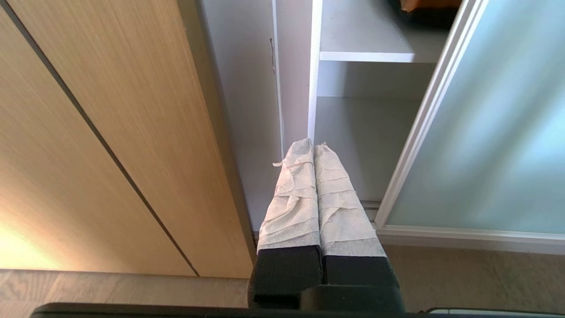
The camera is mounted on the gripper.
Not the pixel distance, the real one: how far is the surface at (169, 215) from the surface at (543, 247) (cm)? Best guess: 104 centimeters.
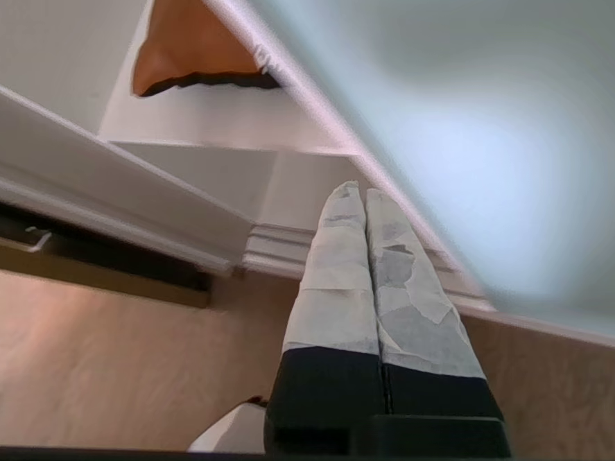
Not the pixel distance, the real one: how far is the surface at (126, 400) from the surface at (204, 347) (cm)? Best guess: 32 centimeters.
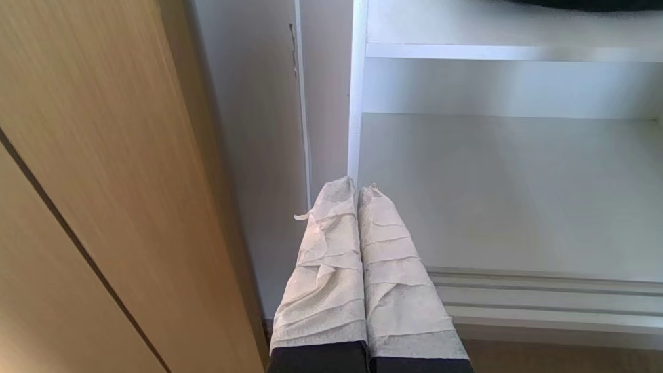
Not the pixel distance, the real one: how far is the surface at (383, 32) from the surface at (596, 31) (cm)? Best guess: 26 centimeters.
